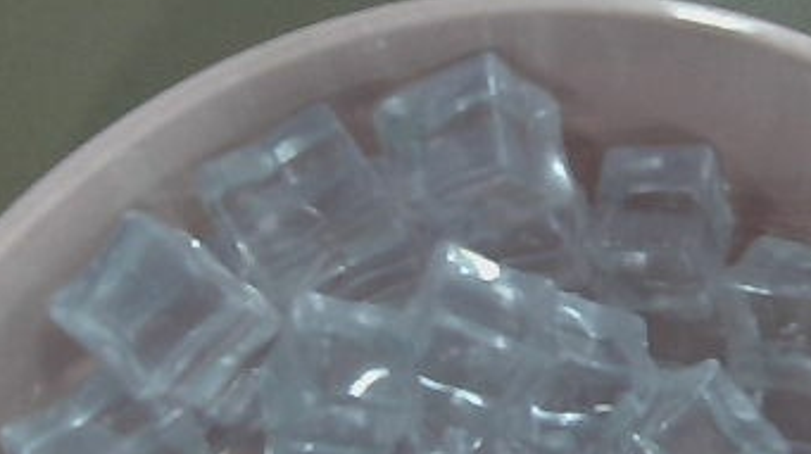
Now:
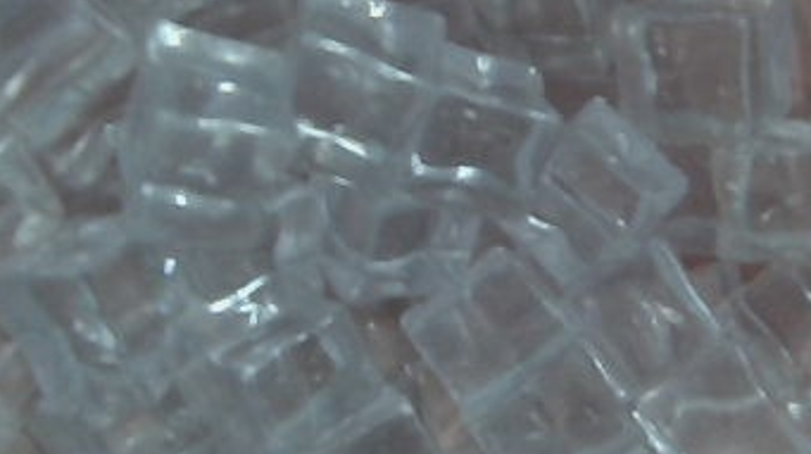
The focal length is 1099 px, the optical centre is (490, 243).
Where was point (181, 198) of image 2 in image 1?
[318, 446]
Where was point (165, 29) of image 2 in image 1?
[308, 297]
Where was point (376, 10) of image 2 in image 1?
[494, 278]
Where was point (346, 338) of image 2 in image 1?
out of view
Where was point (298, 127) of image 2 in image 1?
[422, 381]
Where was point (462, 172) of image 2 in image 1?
[573, 418]
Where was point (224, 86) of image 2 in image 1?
[357, 347]
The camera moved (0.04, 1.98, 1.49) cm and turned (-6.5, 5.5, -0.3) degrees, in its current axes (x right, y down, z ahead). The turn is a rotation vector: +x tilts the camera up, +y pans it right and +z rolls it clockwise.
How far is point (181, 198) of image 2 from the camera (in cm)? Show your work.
Match in image 1: (318, 446)
Lens distortion: small
Corrected for the turn = (318, 446) rotated by (6.5, -5.5, 0.3) degrees = (210, 321)
Shift in y = 321 - 198 = 123 px
Pixels from centre = 321 - 243 = 78 px
Depth = (focal length * move down - pixels from centre * move ahead) / shift = (1099 * 1.98 - 78 * 1.49) / 123 = (2176.02 - 116.22) / 123 = 2059.8 / 123 = 16.7 cm
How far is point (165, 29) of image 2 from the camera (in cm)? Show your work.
Match in image 1: (308, 297)
Lens distortion: small
Corrected for the turn = (308, 297) rotated by (6.5, -5.5, 0.3) degrees = (197, 171)
Shift in y = 171 - 29 = 142 px
Pixels from centre = 171 - 243 = -72 px
Depth = (focal length * move down - pixels from centre * move ahead) / shift = (1099 * 1.98 - (-72) * 1.49) / 142 = (2176.02 - (-107.28)) / 142 = 2283.3 / 142 = 16.1 cm
